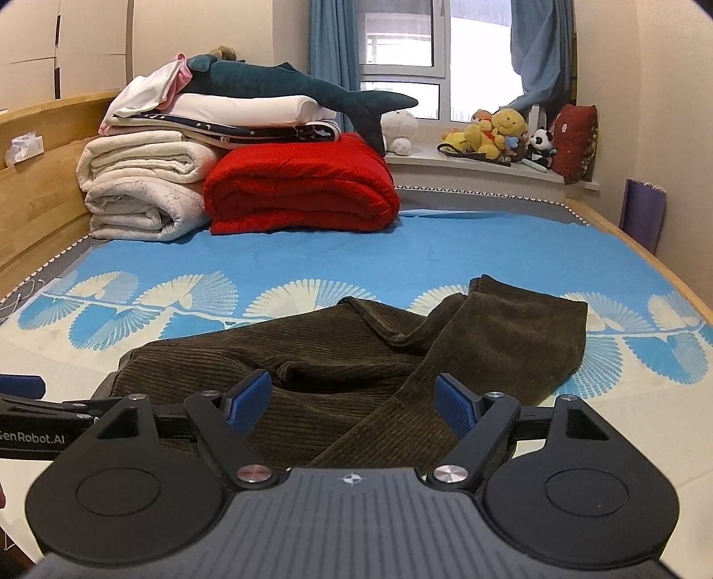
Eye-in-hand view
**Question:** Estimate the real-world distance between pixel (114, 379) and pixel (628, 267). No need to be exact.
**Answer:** about 123 cm

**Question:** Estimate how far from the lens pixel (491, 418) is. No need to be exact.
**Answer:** about 8 cm

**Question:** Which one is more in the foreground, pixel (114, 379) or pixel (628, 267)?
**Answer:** pixel (114, 379)

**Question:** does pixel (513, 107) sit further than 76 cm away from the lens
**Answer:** yep

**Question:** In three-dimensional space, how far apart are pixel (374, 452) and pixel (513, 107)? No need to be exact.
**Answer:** about 187 cm

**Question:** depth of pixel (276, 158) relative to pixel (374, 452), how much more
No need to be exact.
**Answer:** about 51 cm

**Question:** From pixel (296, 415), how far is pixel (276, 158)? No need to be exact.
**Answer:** about 72 cm

